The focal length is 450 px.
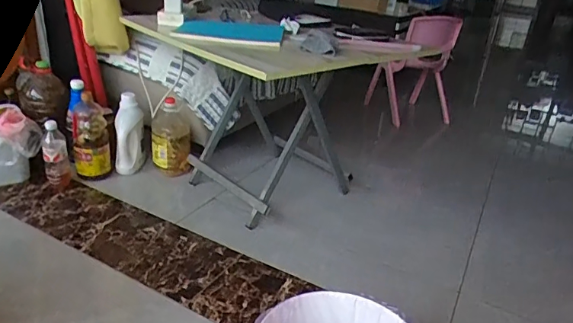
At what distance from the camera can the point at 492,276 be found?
1161 mm

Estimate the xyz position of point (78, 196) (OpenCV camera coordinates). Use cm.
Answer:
(-64.8, 10.8, 140.1)

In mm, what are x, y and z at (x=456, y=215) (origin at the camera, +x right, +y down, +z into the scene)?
(596, 192, 1584)

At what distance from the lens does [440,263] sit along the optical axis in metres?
1.261

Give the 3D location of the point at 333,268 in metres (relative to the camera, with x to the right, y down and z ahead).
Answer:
(0.131, 0.300, 1.261)

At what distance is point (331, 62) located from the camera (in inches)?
40.75

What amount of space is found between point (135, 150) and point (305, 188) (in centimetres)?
59.2

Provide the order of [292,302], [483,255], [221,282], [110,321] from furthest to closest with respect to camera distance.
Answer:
[483,255] → [221,282] → [110,321] → [292,302]

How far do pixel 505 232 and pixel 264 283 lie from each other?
80.6 centimetres

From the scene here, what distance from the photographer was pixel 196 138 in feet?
5.322

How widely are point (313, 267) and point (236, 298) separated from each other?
0.929 ft

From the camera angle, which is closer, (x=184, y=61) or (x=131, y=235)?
(x=131, y=235)

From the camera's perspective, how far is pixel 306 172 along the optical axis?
1.611 meters

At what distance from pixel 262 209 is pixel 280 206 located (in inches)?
8.57

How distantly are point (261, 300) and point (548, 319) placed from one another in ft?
2.289

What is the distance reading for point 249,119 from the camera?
1650 mm

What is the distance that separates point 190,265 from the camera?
1.162 metres

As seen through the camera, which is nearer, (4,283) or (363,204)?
(4,283)

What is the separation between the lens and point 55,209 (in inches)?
52.03

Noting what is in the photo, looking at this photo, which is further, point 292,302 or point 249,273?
point 249,273

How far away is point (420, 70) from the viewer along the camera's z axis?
2095 mm

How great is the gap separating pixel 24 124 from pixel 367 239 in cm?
108.3

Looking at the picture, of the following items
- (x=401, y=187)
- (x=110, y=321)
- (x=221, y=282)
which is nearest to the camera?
(x=110, y=321)
